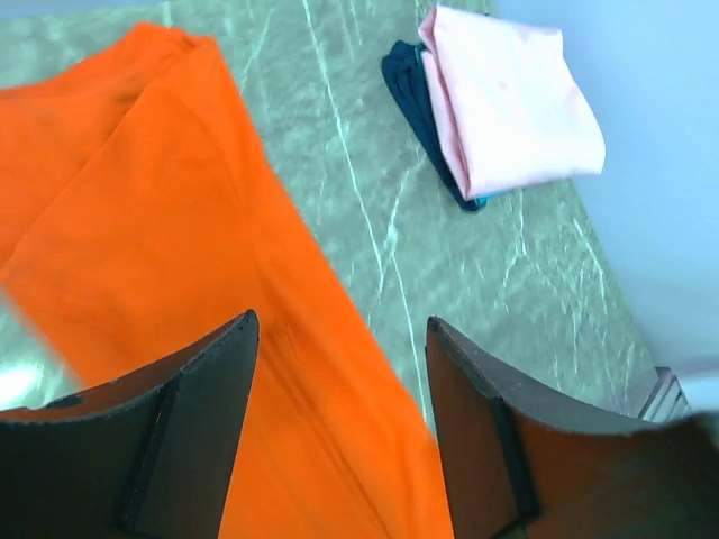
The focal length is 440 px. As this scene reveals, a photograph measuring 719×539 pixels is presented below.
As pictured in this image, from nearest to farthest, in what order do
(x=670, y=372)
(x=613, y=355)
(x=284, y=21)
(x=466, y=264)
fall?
(x=284, y=21) → (x=466, y=264) → (x=613, y=355) → (x=670, y=372)

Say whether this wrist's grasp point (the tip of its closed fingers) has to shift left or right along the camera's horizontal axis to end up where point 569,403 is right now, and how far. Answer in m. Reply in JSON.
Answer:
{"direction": "right", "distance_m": 0.044}

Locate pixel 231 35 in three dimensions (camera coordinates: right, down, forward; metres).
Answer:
(-0.115, -0.217, 0.400)

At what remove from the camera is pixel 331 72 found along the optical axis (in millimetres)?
456

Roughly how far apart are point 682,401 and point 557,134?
21.67 inches

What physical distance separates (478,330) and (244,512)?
1.011ft

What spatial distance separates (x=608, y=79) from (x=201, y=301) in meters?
0.60

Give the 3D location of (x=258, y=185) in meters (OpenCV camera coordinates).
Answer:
(-0.086, -0.076, 0.384)

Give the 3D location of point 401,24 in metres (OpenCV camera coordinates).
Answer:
(0.053, -0.298, 0.524)

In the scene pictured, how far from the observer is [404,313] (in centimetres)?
45.4

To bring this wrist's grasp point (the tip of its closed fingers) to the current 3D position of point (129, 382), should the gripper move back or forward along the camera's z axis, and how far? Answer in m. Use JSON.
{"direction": "back", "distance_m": 0.062}

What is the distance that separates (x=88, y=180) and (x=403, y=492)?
37.5 centimetres

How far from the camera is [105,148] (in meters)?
0.32

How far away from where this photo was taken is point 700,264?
24.34 inches

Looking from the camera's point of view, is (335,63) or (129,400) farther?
(335,63)

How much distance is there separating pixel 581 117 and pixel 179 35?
0.47 meters

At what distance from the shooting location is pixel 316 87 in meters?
0.44

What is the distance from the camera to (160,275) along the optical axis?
328 millimetres

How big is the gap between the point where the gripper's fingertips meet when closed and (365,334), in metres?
0.27

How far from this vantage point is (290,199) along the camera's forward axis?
1.326 ft

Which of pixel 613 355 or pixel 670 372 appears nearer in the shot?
pixel 613 355

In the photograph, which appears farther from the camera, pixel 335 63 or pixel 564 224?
pixel 564 224

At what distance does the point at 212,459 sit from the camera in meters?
0.11

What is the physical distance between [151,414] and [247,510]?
0.30 meters

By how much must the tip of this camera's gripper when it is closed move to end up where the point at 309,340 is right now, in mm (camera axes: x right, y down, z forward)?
(-36, 42, 233)

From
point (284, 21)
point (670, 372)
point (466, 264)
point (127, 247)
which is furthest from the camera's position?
point (670, 372)

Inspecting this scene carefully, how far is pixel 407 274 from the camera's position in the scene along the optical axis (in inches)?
18.26
